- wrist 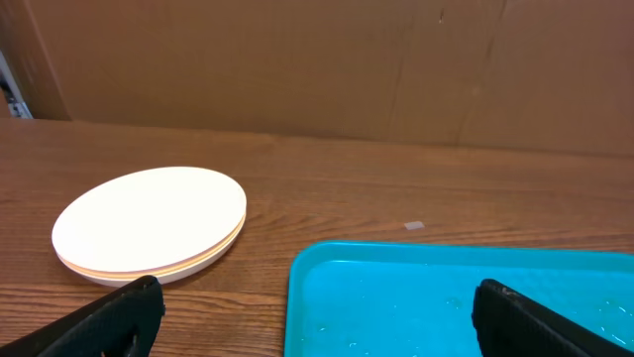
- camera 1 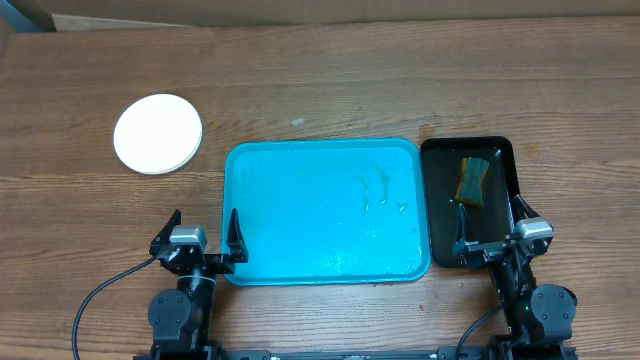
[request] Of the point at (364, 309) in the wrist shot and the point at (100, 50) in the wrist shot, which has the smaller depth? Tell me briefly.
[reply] Going with the point at (364, 309) in the wrist shot.
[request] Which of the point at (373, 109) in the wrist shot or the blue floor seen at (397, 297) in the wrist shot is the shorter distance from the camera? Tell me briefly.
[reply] The blue floor seen at (397, 297) in the wrist shot is the nearer one.
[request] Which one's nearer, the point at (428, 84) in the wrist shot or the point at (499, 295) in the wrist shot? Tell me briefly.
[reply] I'd say the point at (499, 295) in the wrist shot.
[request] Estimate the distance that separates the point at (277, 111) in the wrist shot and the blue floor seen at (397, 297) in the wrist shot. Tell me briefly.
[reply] Estimated: 40.4 centimetres.
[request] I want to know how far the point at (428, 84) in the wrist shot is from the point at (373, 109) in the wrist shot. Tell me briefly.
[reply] I get 10.4 centimetres.
